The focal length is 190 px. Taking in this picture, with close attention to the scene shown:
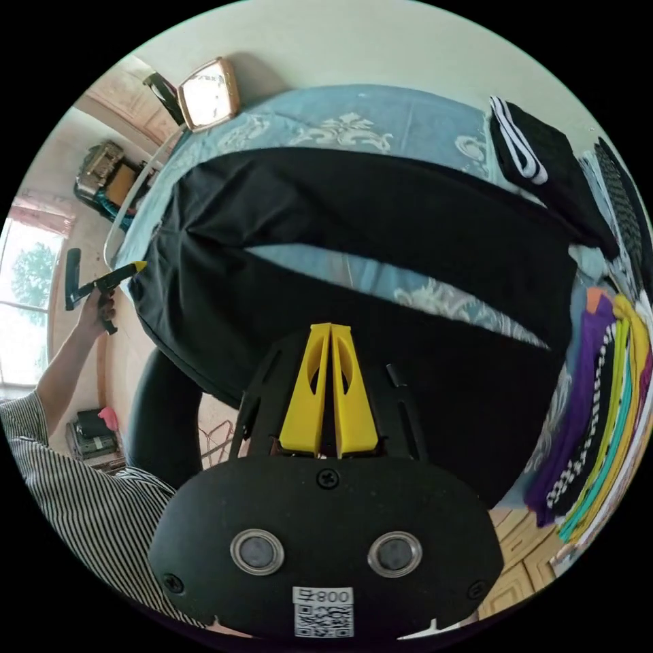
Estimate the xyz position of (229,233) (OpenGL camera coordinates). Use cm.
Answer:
(-18.4, 18.1, -29.8)

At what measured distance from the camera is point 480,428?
0.190m

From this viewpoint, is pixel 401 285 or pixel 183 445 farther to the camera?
pixel 183 445

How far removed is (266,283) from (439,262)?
0.251 meters

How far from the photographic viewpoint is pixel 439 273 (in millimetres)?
218

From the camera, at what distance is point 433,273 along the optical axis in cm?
22.0

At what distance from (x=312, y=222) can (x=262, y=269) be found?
0.108 meters

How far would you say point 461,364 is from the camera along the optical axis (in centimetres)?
20.4

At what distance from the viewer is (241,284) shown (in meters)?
0.290

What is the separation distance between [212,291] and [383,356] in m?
0.302

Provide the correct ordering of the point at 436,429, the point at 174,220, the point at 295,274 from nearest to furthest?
1. the point at 436,429
2. the point at 295,274
3. the point at 174,220

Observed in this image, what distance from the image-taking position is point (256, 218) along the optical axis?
29.1cm

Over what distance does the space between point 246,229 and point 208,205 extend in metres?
0.174

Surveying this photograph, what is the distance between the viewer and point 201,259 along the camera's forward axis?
29.9 cm

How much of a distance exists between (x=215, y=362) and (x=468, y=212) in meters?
0.473

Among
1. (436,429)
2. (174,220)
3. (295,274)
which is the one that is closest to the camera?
(436,429)

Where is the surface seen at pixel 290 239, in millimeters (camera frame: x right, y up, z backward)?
(-60, 143, -271)

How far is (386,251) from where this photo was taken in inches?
9.34

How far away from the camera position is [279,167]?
29.4 cm

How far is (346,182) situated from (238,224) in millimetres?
206

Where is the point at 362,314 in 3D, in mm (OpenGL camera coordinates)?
(43, 22, -241)

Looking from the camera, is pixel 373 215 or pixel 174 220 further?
pixel 174 220

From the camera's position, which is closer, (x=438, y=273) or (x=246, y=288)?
(x=438, y=273)
